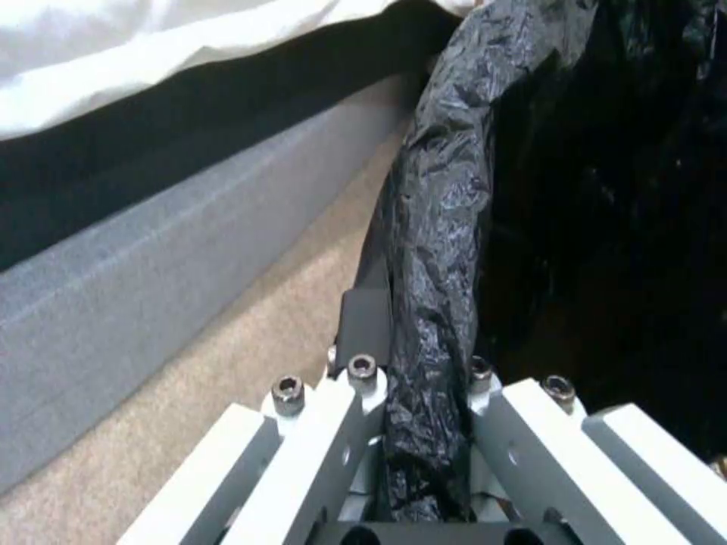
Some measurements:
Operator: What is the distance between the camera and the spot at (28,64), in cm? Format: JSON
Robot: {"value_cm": 24.2}
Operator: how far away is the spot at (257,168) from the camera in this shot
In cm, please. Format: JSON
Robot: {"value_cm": 50.4}
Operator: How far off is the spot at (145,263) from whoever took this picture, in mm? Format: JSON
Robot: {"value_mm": 416}
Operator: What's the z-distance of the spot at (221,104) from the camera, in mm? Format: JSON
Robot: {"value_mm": 414}
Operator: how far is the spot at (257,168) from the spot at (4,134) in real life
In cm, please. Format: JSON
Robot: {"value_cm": 27.1}
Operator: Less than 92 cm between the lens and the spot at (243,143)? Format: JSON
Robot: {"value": true}
